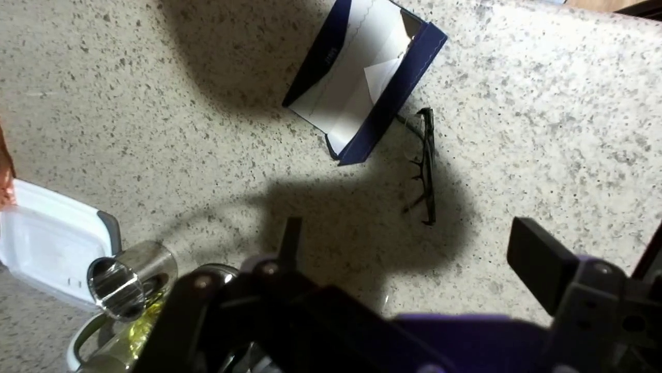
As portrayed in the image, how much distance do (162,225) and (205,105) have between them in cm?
21.2

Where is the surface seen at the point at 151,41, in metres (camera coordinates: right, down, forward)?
(-0.244, -0.194, 0.506)

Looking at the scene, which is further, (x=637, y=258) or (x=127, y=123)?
(x=127, y=123)

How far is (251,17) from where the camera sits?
0.455m

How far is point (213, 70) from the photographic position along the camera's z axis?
0.490 meters

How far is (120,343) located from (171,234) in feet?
0.536

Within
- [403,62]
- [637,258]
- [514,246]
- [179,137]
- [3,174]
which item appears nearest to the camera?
[514,246]

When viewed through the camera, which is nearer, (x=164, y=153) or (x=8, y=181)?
(x=164, y=153)

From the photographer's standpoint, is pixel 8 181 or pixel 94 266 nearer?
pixel 94 266

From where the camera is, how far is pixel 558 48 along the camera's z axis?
0.377 metres

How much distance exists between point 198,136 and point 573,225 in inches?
18.78

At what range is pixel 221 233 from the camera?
0.562 m

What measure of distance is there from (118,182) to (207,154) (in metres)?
0.176

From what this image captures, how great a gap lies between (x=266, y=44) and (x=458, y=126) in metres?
0.247

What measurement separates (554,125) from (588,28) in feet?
0.312

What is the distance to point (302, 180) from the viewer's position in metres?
0.498

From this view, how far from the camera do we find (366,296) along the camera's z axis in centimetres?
52.0

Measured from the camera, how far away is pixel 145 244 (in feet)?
1.980

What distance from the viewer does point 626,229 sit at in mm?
404

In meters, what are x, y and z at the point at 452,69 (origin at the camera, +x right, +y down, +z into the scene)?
(0.127, -0.127, 0.409)

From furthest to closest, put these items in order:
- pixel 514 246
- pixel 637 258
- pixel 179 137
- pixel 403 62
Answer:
pixel 179 137 > pixel 637 258 > pixel 403 62 > pixel 514 246

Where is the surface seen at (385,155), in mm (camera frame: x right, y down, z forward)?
(61, -38, 457)

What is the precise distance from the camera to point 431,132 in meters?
0.428
